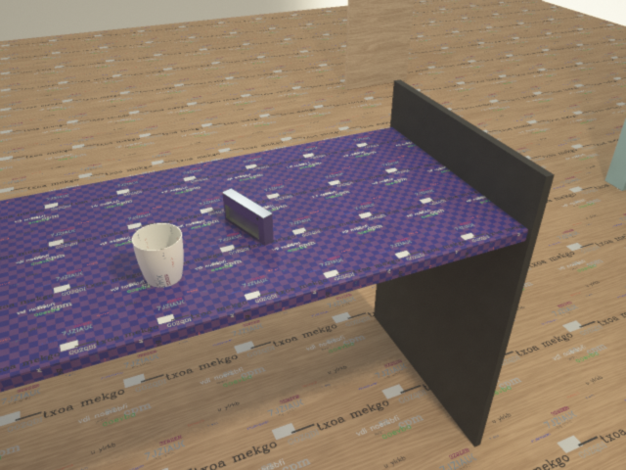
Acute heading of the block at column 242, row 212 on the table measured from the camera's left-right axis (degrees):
46 degrees
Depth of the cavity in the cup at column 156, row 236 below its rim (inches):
3.3 in
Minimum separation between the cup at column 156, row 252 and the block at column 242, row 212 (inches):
6.1 in
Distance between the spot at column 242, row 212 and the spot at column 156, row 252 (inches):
9.0 in
